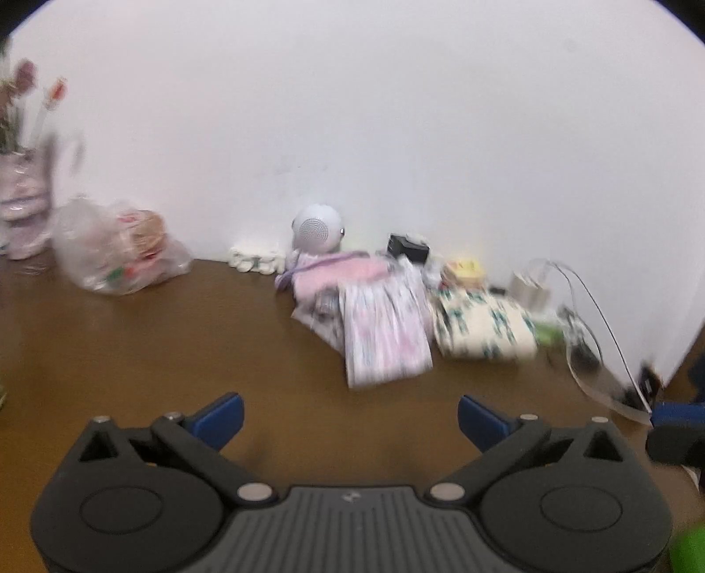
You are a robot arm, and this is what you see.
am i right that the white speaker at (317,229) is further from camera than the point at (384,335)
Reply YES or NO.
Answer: YES
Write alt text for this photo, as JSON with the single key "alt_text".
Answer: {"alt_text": "An open robotic gripper with blue fingertips facing a brown table with fabrics and assorted household items against a white wall"}
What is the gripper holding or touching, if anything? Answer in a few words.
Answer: Nothing; it's empty.
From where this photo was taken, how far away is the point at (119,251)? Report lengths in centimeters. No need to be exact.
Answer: 37 cm
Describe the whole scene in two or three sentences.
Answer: A brown tabletop stands against a plain white wall, with a row of items along its back edge, including flowers in a vase, a clear plastic bag, a round white device, folded fabrics and some cables. A dark gripper with blue-tipped fingers is in the foreground, and the middle of the table is mostly clear.
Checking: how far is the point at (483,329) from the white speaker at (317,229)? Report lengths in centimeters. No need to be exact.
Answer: 28 cm
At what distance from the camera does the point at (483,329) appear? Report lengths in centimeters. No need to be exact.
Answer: 38 cm
